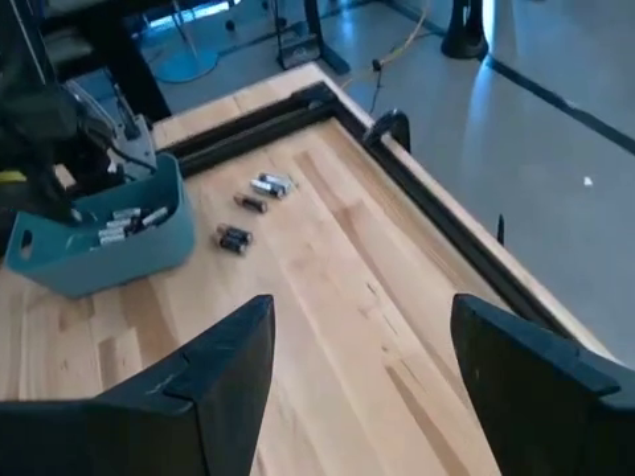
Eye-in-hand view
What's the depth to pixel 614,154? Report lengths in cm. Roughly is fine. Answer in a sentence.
The z-distance from the camera to pixel 614,154 is 166 centimetres.
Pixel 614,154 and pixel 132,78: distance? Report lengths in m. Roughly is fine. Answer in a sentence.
Taking depth into account, pixel 614,154 and pixel 132,78 are 1.75 metres apart.
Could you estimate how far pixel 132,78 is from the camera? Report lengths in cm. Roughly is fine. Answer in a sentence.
From the viewpoint of this photo, pixel 132,78 is 98 centimetres away.
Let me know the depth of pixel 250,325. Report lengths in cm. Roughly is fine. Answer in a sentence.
Pixel 250,325 has a depth from the camera of 8 centimetres.
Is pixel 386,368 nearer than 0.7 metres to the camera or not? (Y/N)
Y
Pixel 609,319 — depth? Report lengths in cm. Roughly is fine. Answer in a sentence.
The camera is separated from pixel 609,319 by 125 centimetres.
